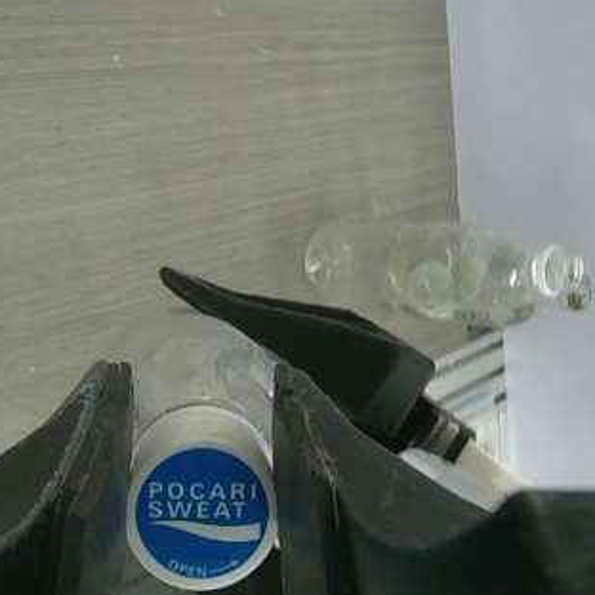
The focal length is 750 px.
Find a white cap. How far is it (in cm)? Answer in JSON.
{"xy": [203, 502], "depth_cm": 13.4}
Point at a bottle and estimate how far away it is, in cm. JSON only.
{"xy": [443, 269], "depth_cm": 50.1}
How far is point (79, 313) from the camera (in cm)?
47.4
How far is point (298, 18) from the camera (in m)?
0.578
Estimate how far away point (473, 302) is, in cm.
50.0
